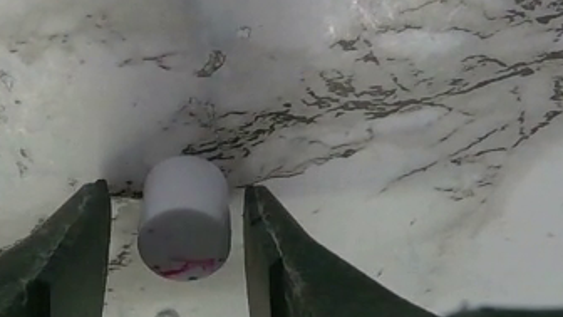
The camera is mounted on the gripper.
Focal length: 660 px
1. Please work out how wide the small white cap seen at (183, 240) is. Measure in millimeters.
18 millimeters.
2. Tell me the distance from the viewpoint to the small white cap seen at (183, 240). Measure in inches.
5.4 inches.
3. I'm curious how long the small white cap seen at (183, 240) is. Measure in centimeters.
2.7 centimeters.
